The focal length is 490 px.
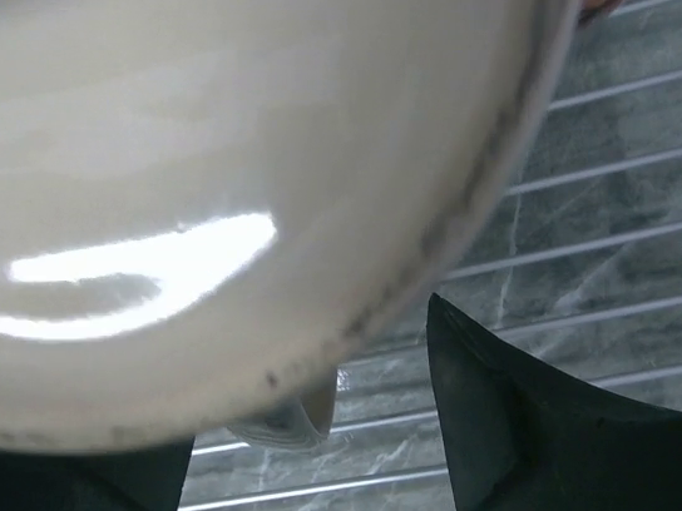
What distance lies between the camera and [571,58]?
19.3 centimetres

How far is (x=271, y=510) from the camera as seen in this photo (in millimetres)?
239

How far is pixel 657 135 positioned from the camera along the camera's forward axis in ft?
0.64

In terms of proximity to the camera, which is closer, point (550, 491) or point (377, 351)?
point (550, 491)

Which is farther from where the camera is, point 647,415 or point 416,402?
point 416,402

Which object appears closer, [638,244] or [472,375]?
[472,375]

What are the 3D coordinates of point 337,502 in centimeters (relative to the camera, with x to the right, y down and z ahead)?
(-0.2, 11.8, 23.4)

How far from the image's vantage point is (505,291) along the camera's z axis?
0.21 m

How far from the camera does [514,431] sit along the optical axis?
0.247 ft

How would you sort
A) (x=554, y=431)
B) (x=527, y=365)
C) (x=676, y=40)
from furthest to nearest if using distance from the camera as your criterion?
(x=676, y=40), (x=527, y=365), (x=554, y=431)

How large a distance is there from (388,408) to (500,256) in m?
0.09

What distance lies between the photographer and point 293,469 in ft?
0.77

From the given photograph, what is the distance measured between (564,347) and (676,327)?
45 mm

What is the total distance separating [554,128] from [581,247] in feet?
0.16

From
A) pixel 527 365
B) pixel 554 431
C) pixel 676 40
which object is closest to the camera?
pixel 554 431

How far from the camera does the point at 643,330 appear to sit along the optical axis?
20.6 cm

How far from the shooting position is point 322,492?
0.23 metres

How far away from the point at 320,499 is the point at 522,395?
18.7cm

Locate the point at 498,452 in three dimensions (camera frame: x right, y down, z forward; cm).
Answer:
(2.7, 3.3, 8.3)

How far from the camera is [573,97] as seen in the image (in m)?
0.20

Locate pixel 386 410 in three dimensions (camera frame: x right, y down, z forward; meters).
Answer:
(0.021, 0.070, 0.224)

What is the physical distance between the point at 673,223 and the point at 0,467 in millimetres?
227

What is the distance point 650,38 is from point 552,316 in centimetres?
11.6
